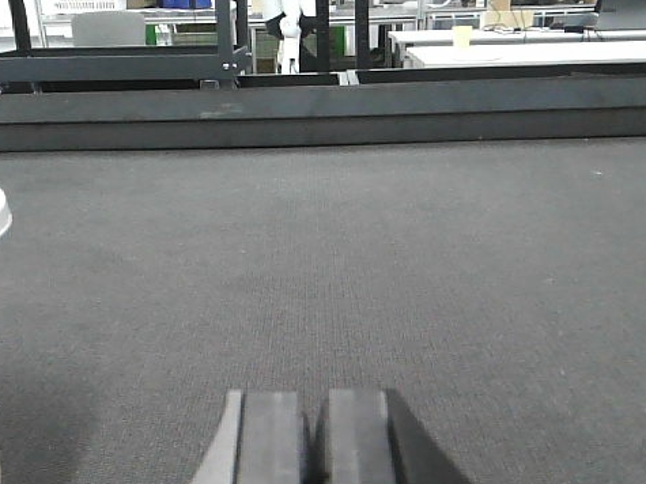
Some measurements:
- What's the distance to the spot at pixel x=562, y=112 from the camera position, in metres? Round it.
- Approximately 0.93 m.
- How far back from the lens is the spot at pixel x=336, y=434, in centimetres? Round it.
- It's roughly 10 cm from the lens.
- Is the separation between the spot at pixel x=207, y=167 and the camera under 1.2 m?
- Yes
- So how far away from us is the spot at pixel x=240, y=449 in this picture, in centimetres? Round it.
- About 9 cm.
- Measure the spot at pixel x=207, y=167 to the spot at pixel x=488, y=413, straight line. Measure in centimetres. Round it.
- Roughly 56 cm.
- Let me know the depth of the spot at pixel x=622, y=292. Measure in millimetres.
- That's 497 mm.
